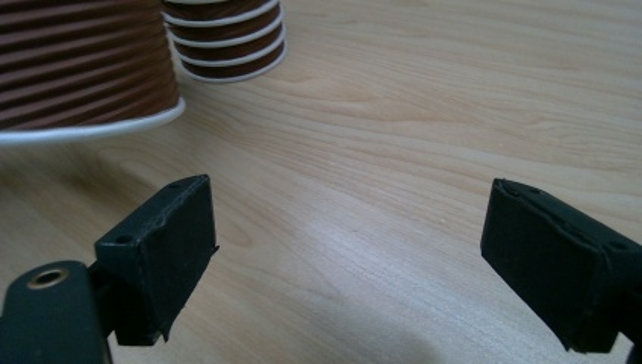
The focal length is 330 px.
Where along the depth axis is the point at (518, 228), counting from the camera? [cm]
about 8 cm
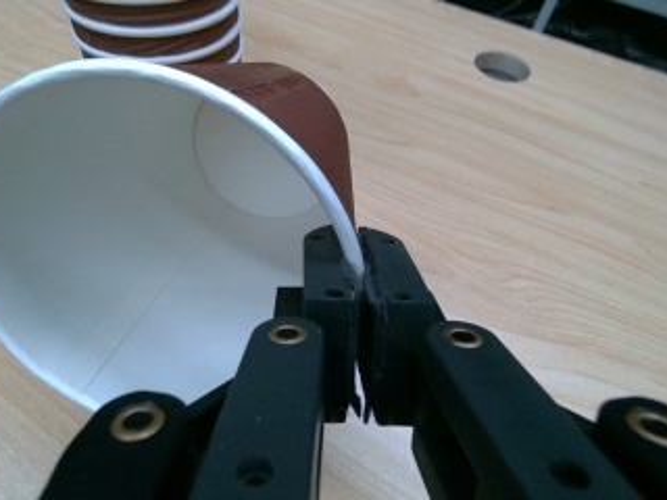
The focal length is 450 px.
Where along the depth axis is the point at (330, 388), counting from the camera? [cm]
about 8 cm
